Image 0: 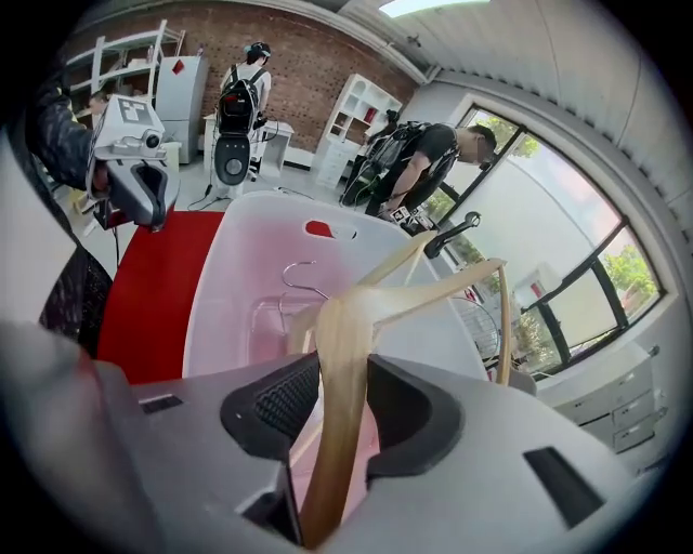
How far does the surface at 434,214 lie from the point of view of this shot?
Somewhere near 8.6 ft.
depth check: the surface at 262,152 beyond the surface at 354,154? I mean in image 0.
No
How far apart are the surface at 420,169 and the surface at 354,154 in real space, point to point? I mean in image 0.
~7.6 ft
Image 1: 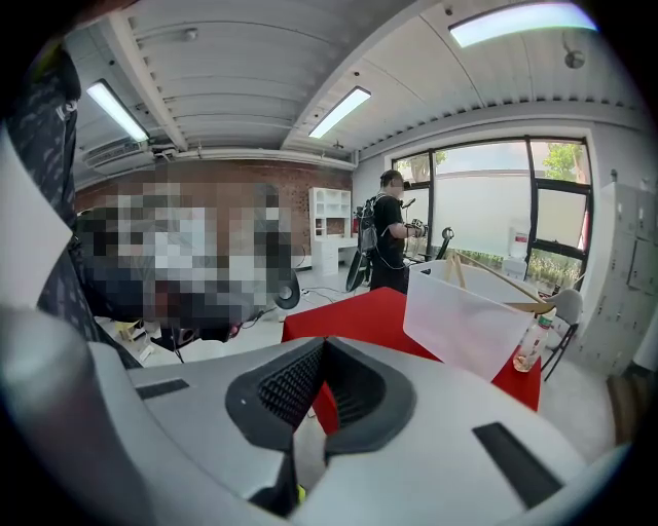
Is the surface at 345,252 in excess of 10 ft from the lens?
Yes
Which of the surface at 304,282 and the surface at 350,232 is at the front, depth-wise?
Looks like the surface at 304,282.
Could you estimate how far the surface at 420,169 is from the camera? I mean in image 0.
It's about 2.5 ft away.
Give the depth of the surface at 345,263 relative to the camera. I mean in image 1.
Approximately 14.2 ft.
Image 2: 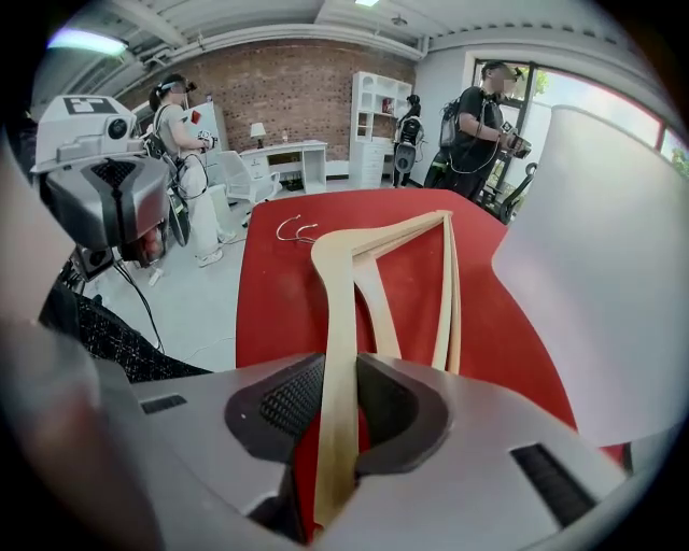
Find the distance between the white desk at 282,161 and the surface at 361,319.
approx 10.3 ft
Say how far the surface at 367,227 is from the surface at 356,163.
Close to 9.9 ft.
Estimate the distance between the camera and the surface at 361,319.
Depth: 0.5 ft.
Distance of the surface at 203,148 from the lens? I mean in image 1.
Its depth is about 7.5 ft.
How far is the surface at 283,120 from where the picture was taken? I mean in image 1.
I'd estimate 6.8 ft.
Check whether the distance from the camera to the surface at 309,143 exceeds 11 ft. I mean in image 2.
No
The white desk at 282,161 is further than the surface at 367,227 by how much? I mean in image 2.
About 7.0 ft further away.
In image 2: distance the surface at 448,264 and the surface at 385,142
11.4 ft
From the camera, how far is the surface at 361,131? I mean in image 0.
8.5 ft from the camera.
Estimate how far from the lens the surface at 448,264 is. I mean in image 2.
Roughly 0.6 ft.
